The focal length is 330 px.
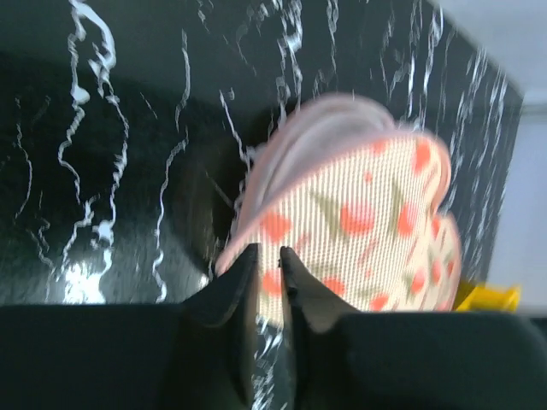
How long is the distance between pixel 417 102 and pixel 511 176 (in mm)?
415

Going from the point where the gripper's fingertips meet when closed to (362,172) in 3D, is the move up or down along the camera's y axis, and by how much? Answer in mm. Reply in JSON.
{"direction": "up", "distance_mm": 40}

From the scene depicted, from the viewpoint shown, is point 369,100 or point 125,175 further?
point 369,100

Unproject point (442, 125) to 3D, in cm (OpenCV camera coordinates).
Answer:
(20.8, -10.3, 41.2)

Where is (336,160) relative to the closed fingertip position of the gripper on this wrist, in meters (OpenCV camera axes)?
(0.035, -0.045, 0.029)

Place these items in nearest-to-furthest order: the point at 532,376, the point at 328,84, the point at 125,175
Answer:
the point at 532,376 < the point at 125,175 < the point at 328,84

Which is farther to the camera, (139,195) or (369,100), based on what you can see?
(369,100)

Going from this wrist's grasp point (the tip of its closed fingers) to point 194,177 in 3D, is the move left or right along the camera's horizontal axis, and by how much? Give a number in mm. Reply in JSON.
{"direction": "left", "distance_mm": 47}

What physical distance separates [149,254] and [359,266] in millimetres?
134

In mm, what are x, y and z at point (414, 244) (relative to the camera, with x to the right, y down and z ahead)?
(104, 27, 247)

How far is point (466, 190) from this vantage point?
1.634ft

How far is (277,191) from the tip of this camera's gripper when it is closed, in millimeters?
43

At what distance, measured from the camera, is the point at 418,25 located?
1.113ft

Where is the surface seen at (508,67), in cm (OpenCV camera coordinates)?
(35.8, -21.6, 50.6)

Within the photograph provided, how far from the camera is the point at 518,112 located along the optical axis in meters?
0.602

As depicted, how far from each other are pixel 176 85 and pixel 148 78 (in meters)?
0.016

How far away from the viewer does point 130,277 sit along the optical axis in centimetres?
19.0

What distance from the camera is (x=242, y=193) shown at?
231 mm

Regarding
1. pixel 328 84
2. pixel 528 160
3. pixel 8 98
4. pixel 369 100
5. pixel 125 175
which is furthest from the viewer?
pixel 528 160

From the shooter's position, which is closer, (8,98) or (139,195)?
(8,98)

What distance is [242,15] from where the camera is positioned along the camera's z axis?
20.7 centimetres

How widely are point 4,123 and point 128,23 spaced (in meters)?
0.075

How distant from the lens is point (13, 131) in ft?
0.475

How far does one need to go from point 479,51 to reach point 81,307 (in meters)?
0.556

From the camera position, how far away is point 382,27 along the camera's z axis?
30.1 cm

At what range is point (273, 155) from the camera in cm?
19.3
